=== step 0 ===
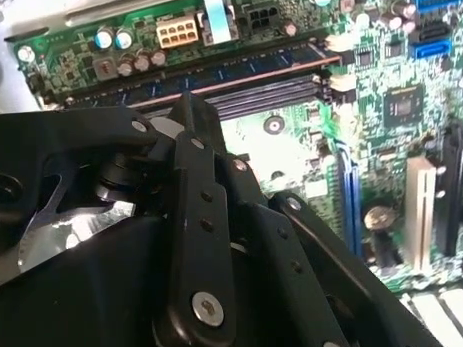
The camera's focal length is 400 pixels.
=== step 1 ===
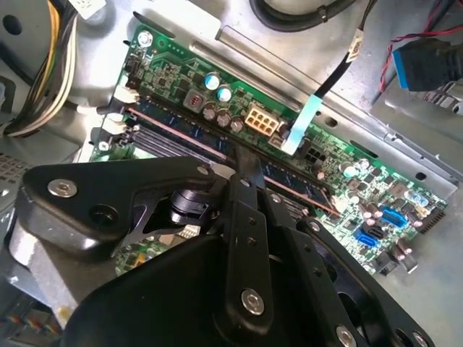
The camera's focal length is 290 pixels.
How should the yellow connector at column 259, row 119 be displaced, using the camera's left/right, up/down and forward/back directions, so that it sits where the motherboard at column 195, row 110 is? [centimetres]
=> Left 3.7 cm / up 0.6 cm / forward 0.0 cm
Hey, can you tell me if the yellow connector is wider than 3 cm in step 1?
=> No
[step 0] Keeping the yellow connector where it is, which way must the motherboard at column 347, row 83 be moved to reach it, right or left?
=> Left
